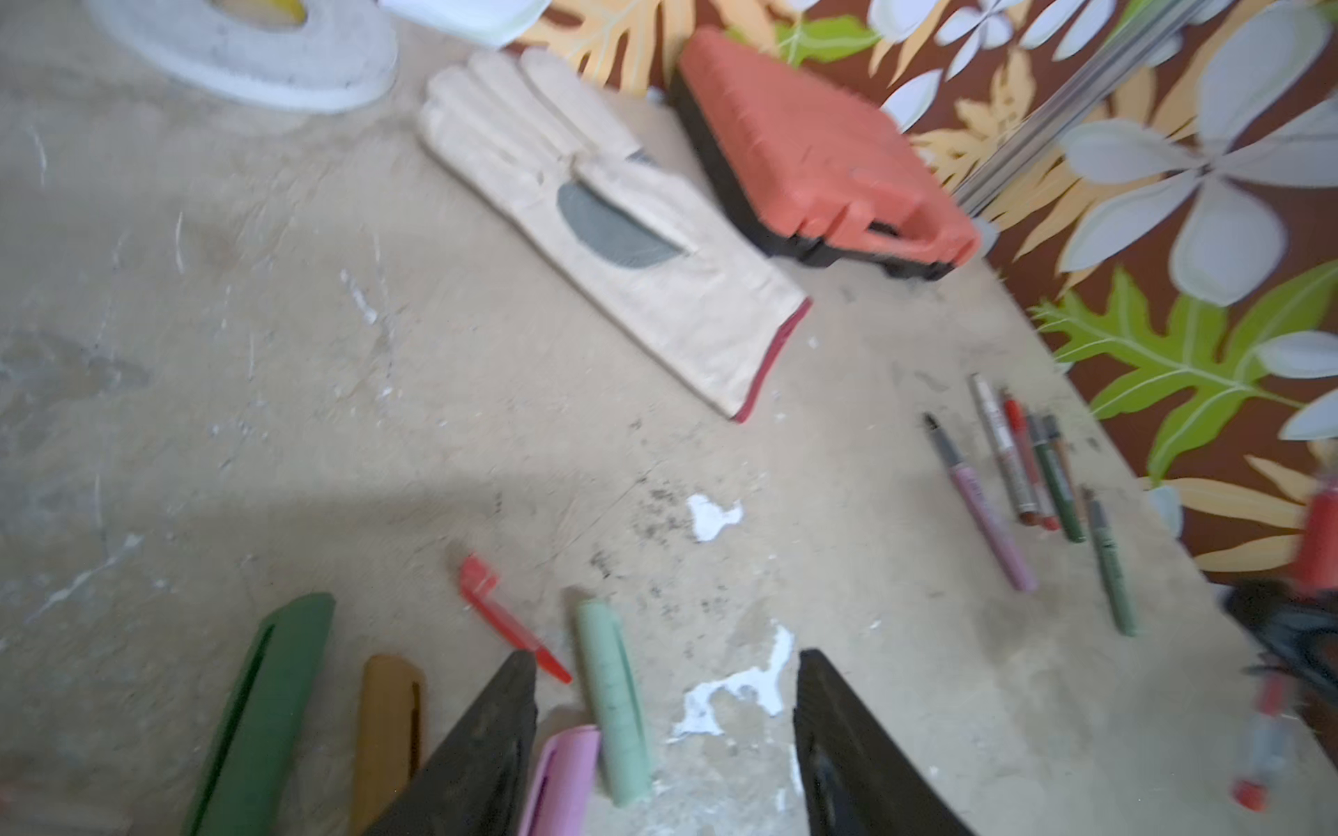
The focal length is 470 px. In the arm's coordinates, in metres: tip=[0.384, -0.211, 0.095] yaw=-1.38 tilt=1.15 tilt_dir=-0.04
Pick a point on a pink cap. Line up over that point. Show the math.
Pink cap: at (565, 774)
Going straight down, the gripper lands at: (557, 715)
Gap right in the image ~ 0.001 m
Gap up in the image ~ -0.015 m
Image right, in the arm's axes = (cos(yaw), sin(yaw)) = (cos(-1.38), sin(-1.38)) = (0.190, -0.982)
Image up, in the arm's axes = (-sin(yaw), cos(yaw)) = (0.982, 0.190)
Move = gap right * image right + gap up * image up = 0.001 * (0.190, -0.982) + (-0.015) * (0.982, 0.190) = (-0.015, -0.004) m
Goal = tip + move = (0.384, -0.211) + (-0.015, -0.004) = (0.369, -0.215) m
Length of the move = sqrt((-0.015)**2 + (-0.004)**2) = 0.016 m
Already lined up (within 0.02 m)? 0.016 < 0.02, so yes
